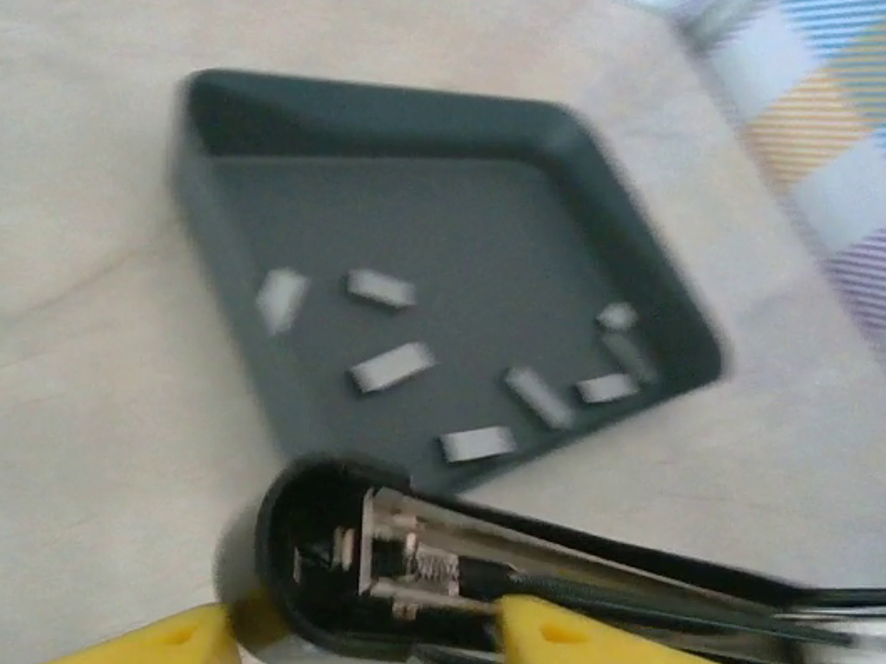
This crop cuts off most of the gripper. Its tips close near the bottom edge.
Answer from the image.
the dark tray at (x=336, y=130) forward distance from tips along the gripper's axis:
263 mm
vertical aim offset for the dark tray at (x=336, y=130), gripper frame:
47 mm up
the dark tray at (x=336, y=130) offset left or right of the gripper:
11 mm left
